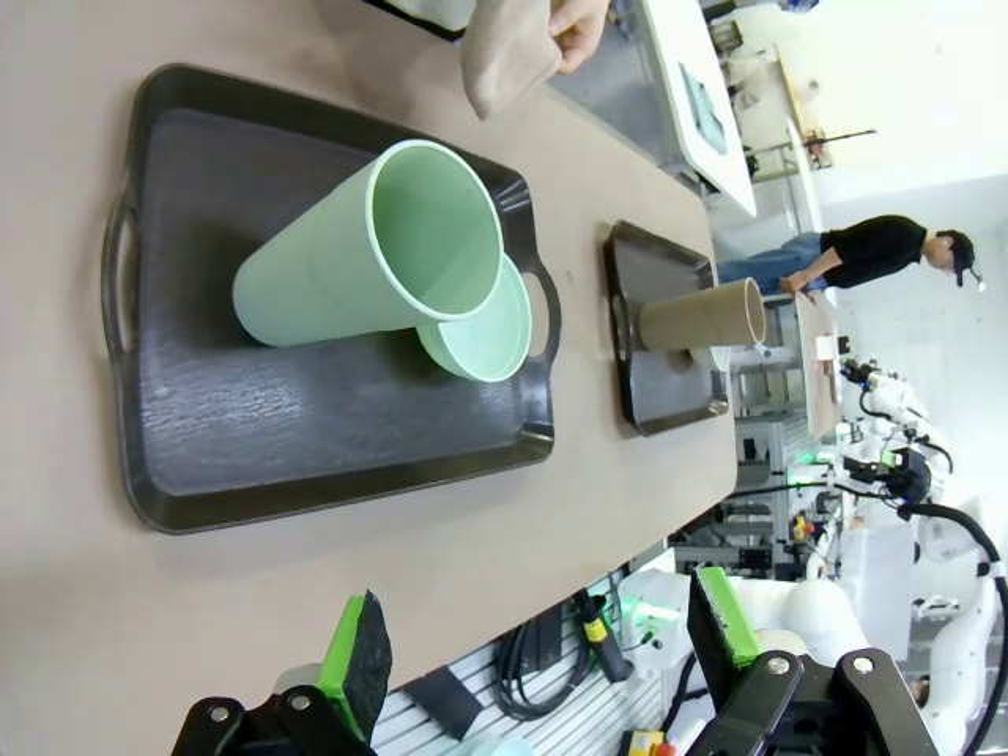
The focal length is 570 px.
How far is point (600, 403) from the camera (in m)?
0.68
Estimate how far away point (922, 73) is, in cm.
295.5
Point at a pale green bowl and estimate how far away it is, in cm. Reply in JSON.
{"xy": [481, 347], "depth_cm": 46.1}
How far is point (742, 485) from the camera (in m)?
2.35
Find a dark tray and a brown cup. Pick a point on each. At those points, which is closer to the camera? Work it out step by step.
Dark tray: pixel (243, 432), depth ≈ 33.4 cm
Brown cup: pixel (722, 315), depth ≈ 67.8 cm
Compare the depths: 33.4 < 67.8
Answer: dark tray
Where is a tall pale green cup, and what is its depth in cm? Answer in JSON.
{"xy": [331, 287], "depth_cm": 25.7}
